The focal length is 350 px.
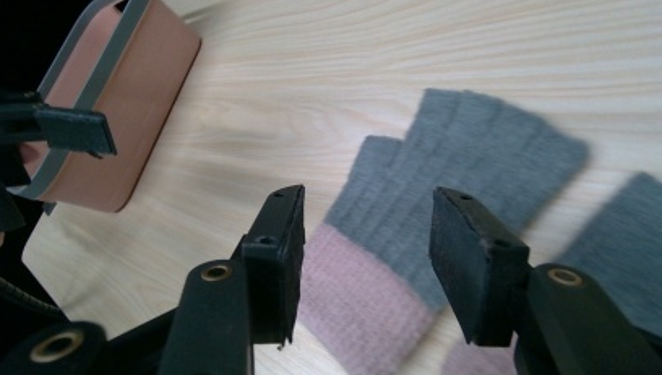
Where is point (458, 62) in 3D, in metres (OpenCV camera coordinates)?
(0.079, -0.078, 0.217)

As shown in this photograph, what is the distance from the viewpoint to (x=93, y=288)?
38.2 centimetres

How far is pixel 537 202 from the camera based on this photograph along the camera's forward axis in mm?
157

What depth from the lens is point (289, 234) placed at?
7.6 cm

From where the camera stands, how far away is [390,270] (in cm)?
17.8

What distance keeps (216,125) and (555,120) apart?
0.29 m

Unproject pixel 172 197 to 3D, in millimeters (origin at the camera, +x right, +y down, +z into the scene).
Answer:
(-158, 10, 354)

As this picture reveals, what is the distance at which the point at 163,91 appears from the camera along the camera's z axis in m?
0.41

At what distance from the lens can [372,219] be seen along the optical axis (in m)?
0.20

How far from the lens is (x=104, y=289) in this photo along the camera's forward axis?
366mm

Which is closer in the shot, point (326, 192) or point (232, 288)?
point (232, 288)

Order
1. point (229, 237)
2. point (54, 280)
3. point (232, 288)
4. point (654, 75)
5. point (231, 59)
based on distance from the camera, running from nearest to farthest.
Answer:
point (232, 288) → point (654, 75) → point (229, 237) → point (231, 59) → point (54, 280)

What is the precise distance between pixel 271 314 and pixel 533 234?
136 millimetres

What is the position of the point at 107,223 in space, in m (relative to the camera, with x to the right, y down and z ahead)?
(-0.265, 0.042, 0.418)

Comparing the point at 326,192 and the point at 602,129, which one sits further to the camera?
the point at 326,192

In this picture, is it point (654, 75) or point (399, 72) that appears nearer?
point (654, 75)

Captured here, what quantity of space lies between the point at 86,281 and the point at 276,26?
34.9 centimetres

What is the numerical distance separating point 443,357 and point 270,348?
0.11 m

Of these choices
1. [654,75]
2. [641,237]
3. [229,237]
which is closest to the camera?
[641,237]

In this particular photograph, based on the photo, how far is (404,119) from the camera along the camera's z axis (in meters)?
0.23

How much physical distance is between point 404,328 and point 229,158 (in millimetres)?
222

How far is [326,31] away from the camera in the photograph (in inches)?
12.09

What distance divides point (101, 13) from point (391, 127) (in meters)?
0.48
